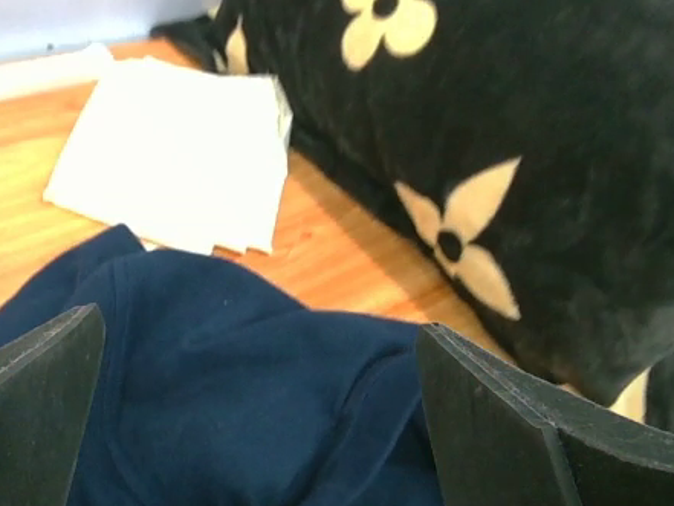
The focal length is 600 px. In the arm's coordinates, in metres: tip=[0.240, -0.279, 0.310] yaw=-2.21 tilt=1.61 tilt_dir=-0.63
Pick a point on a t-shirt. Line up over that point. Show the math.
T-shirt: at (222, 450)
Going straight down, the gripper lands at: (192, 470)
Offset right in the picture ≈ 0.010 m
Offset up in the picture ≈ 0.009 m
Picture right, in the arm's axes = (cos(yaw), sin(yaw)) = (cos(-2.21), sin(-2.21)) = (-0.597, -0.803)
Picture up, in the arm's axes = (-sin(yaw), cos(yaw)) = (0.803, -0.597)
Move = offset right × picture right + offset up × picture up = 0.010 × (-0.597, -0.803) + 0.009 × (0.803, -0.597) = (0.001, -0.013) m
Goal = tip + move = (0.240, -0.279) + (0.001, -0.013) = (0.241, -0.292) m
Distance to move = √(0.001² + (-0.013)²) = 0.013 m
Lined up already (within 0.02 m)? 0.013 < 0.02, so yes
